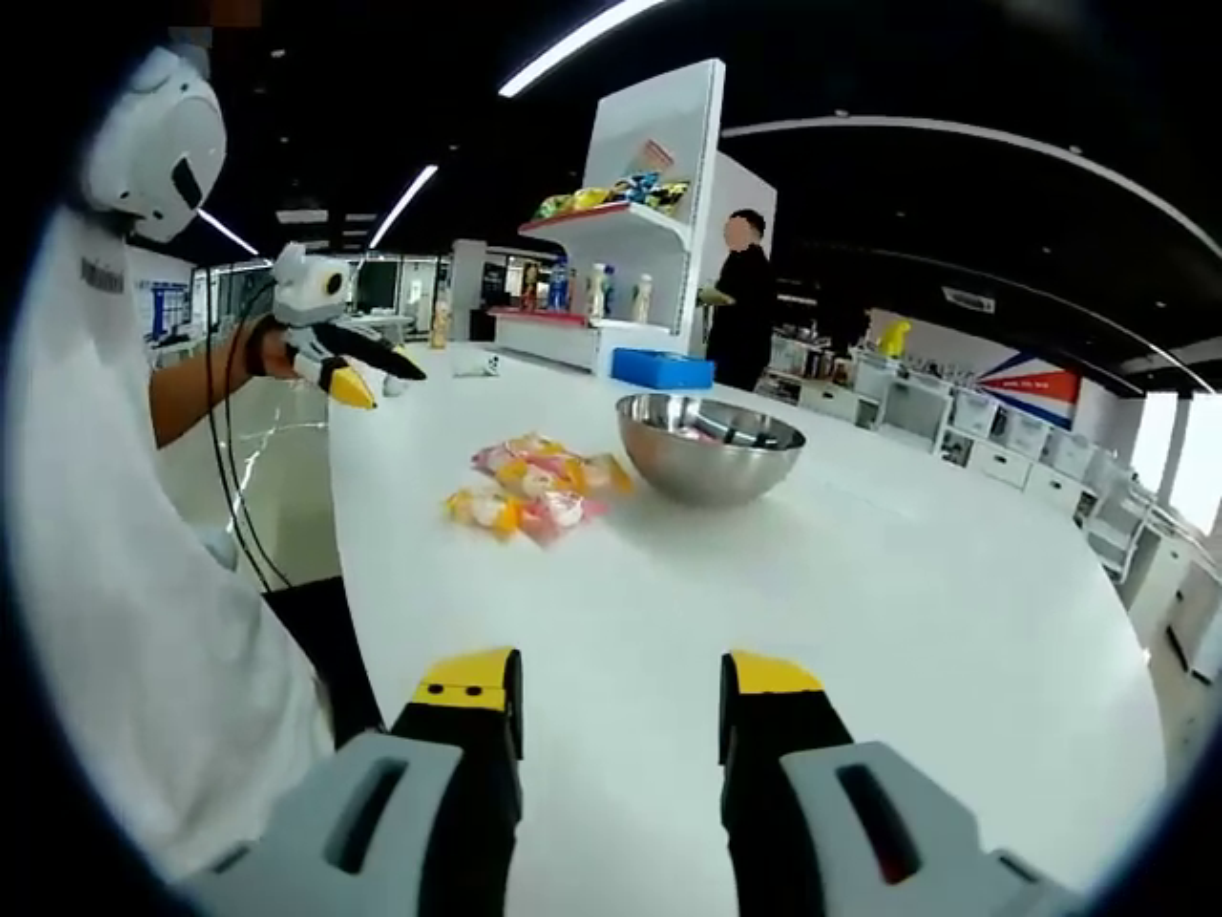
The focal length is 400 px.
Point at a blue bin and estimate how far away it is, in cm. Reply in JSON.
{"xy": [638, 367], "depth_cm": 109.5}
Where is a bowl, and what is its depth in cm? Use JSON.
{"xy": [711, 453], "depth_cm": 32.6}
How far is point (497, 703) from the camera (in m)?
0.07
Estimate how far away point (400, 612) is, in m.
0.21
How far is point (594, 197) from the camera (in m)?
1.23
